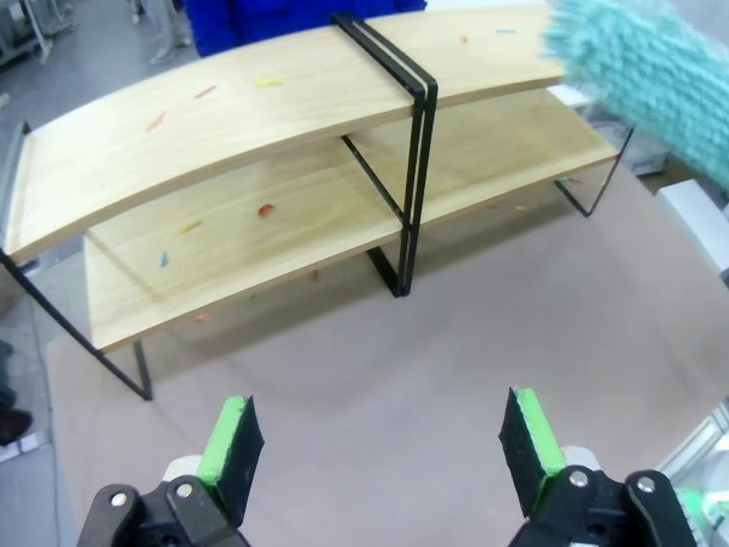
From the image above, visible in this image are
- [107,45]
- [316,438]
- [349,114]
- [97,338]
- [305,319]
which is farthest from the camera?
[107,45]

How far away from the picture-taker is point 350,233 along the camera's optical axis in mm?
530

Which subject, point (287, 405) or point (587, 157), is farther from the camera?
point (587, 157)

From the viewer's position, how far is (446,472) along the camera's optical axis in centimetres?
52.4

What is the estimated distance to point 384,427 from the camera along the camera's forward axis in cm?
55.9

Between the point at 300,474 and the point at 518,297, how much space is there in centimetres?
41.8

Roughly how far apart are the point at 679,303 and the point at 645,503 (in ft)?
2.551

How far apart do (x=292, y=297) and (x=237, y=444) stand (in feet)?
1.843

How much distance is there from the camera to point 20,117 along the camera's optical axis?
212.0 centimetres

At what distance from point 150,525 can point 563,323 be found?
66.6cm

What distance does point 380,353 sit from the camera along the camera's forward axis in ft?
2.028

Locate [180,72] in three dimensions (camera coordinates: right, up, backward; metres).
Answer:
(-0.206, 0.226, -0.429)

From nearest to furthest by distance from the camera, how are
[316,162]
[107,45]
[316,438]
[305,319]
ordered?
[316,438] → [316,162] → [305,319] → [107,45]

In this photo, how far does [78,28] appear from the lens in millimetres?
2842

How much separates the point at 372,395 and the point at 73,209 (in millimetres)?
432

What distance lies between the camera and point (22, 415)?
3.806ft

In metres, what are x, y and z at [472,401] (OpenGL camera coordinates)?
(0.148, -0.176, -0.576)

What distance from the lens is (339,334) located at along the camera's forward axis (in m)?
0.632

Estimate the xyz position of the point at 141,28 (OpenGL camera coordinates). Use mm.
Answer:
(-1657, 1827, -2633)

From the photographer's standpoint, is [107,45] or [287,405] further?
[107,45]

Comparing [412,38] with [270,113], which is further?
[412,38]

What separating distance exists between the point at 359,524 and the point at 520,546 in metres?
0.495

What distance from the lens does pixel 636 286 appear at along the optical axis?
2.219 feet
